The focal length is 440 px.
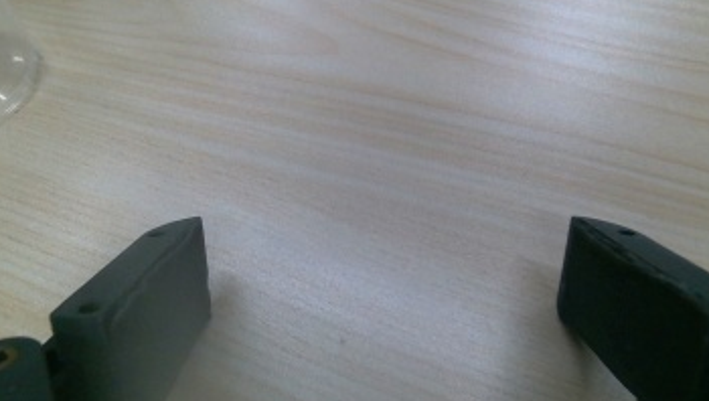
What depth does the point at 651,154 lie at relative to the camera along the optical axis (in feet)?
0.42

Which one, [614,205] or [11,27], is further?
[11,27]

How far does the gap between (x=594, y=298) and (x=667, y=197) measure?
0.06 m

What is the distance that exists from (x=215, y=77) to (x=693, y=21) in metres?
0.17

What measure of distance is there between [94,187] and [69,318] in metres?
0.07

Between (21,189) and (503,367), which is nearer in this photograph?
(503,367)

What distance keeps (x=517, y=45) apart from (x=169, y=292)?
0.13m

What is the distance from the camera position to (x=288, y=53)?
14.6 centimetres

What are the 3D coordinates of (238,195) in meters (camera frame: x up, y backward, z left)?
(0.001, -0.119, 0.032)

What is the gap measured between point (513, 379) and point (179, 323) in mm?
72

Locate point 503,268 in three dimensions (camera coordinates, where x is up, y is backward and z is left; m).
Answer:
(-0.017, -0.110, -0.037)

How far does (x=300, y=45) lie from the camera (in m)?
0.15

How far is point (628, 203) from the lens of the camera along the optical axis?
12.0cm

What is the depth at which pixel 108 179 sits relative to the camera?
12.0cm

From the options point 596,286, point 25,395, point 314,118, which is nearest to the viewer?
point 25,395

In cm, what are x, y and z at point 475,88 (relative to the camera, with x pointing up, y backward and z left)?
(3.5, -14.0, -3.8)

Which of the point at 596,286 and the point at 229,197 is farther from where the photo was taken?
the point at 229,197

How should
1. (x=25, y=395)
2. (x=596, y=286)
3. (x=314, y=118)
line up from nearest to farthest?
(x=25, y=395) < (x=596, y=286) < (x=314, y=118)

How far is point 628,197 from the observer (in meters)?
0.12

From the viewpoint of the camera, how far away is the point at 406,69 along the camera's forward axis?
14.3cm

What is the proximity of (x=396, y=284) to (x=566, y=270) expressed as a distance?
38 millimetres

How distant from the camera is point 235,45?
0.485 ft

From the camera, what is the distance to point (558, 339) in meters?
0.10
